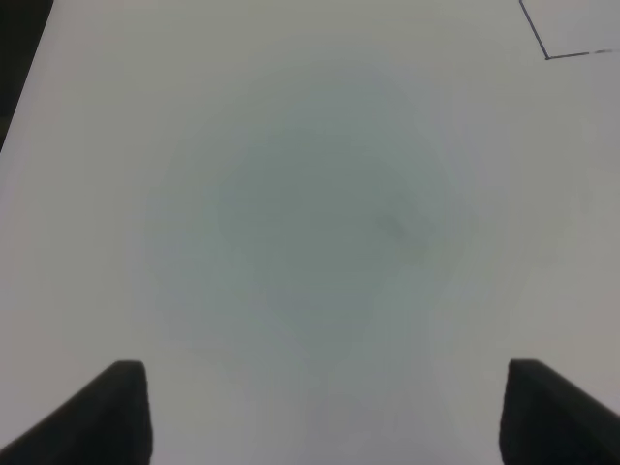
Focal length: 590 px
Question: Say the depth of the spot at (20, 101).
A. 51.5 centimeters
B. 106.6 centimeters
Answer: A

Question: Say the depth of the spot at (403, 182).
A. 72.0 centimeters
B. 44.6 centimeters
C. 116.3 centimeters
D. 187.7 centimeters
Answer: B

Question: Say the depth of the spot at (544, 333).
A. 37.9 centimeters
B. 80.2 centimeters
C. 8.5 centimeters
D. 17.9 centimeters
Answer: A

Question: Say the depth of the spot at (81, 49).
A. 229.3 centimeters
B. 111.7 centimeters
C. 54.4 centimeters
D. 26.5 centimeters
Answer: C

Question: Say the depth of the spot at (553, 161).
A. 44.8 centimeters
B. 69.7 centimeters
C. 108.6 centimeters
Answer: A

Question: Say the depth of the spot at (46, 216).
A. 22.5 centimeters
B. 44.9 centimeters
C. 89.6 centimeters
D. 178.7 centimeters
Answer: B

